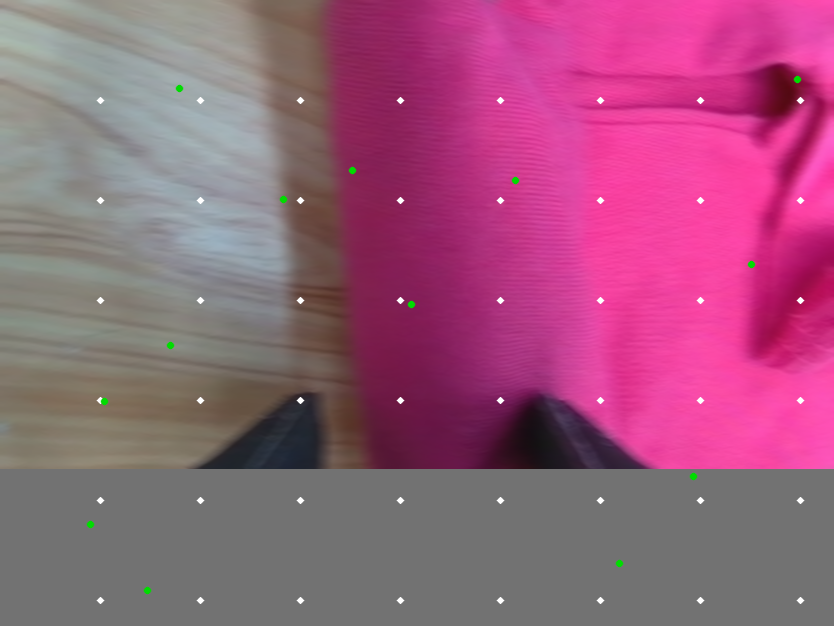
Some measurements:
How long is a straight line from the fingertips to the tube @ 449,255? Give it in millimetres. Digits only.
33

